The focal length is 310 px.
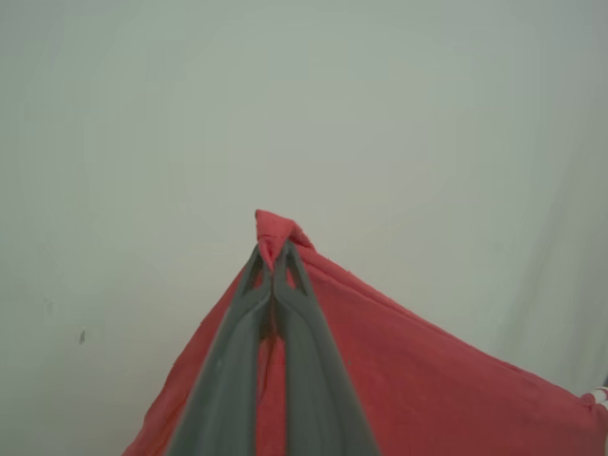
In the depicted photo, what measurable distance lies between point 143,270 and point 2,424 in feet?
0.456

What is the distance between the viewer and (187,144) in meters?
0.299

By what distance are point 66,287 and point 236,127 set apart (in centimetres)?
22.6

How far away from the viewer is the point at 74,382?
0.646ft

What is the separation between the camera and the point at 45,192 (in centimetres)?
18.8

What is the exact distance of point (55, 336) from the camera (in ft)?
0.617

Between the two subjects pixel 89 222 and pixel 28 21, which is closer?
pixel 89 222

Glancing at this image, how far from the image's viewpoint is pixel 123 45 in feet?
0.934

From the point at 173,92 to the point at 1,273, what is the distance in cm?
22.5

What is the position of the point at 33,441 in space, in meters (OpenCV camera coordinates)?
(-0.192, 0.153, 0.183)

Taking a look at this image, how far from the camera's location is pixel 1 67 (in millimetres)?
230

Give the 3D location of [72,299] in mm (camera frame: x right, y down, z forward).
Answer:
(-161, 50, 193)

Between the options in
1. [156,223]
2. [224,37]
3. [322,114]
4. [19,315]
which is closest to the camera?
[19,315]

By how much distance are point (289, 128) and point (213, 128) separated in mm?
93

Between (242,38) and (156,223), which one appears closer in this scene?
(156,223)

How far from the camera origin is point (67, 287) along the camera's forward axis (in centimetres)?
19.0

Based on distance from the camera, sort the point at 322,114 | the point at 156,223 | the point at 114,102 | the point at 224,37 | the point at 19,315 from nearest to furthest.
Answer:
the point at 19,315 → the point at 156,223 → the point at 114,102 → the point at 224,37 → the point at 322,114

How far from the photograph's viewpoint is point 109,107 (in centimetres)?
27.5

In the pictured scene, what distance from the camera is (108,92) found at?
10.87 inches

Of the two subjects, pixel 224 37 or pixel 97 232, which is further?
pixel 224 37

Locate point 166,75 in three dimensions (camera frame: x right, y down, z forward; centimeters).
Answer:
(-14.0, -15.6, 30.4)

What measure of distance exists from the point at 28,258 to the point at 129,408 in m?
0.140

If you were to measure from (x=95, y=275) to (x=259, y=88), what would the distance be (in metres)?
0.261
